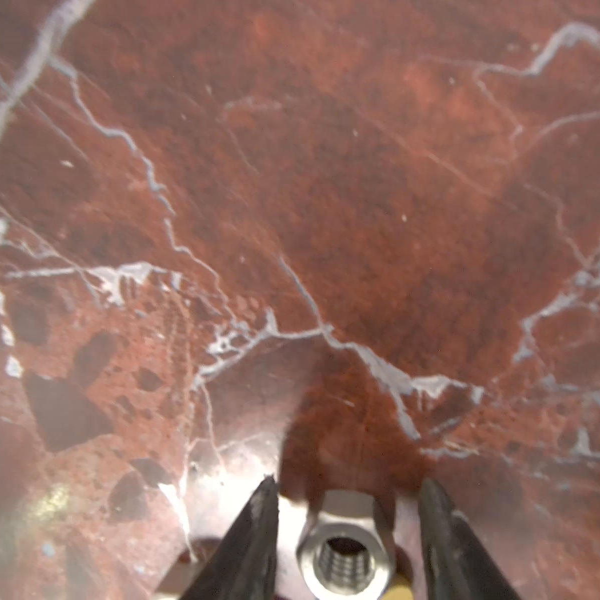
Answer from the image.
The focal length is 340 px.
How far left or right of the fingertips is the large grey hex nut at pixel x=344, y=551, in mm? Leave out the unit. Positive means right.
Answer: 1
distance camera the large grey hex nut at pixel x=344, y=551
Answer in mm. Leave out the unit.
Answer: 97
